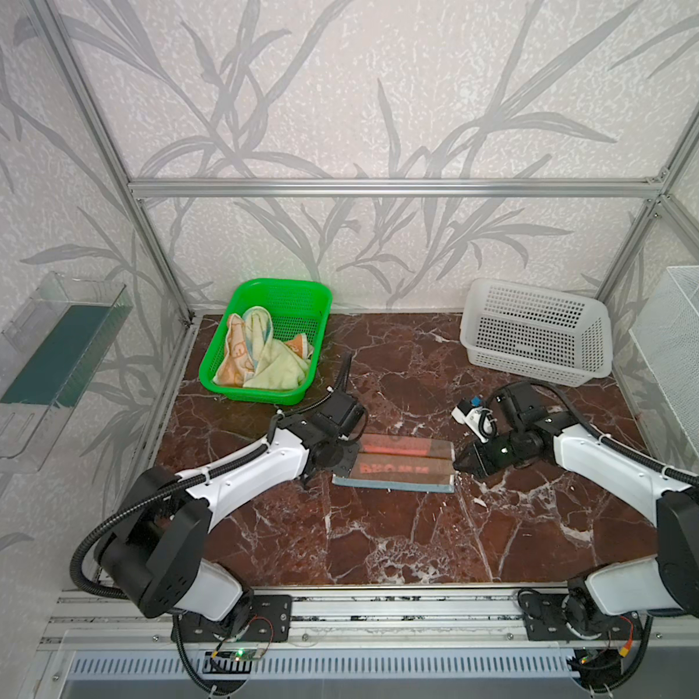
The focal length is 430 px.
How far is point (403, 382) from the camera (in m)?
1.093
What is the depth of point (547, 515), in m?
0.877
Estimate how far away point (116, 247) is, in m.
0.959
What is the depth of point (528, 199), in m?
1.022
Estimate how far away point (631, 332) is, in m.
0.934
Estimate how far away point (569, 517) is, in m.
0.871
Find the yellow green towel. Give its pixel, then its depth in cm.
(276, 365), 103.8 cm
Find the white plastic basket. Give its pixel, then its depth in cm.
(563, 338), 117.5 cm
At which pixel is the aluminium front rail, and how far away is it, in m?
(316, 617), 0.767 m
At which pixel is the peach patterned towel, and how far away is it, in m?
(236, 366), 1.034 m
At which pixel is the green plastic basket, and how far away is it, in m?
(265, 346), 1.066 m
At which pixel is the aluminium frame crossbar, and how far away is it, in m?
(367, 187), 0.967 m
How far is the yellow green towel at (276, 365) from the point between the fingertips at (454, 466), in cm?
47.6
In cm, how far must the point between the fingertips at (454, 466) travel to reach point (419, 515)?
12.6
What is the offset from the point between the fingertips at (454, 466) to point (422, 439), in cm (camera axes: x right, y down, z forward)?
-5.3, -3.0, 11.5
